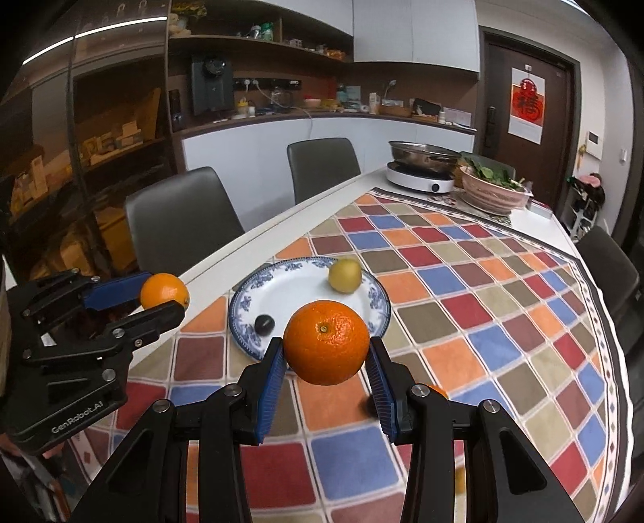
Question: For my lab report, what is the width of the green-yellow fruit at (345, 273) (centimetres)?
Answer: It measures about 4.6cm.

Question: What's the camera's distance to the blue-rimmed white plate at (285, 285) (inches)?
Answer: Estimated at 14.8in.

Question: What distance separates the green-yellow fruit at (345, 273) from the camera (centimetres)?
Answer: About 33.6cm from the camera.

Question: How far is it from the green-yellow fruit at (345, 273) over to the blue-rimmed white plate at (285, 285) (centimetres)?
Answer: That's roughly 9.9cm.

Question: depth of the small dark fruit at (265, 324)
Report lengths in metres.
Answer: That's 0.288m.

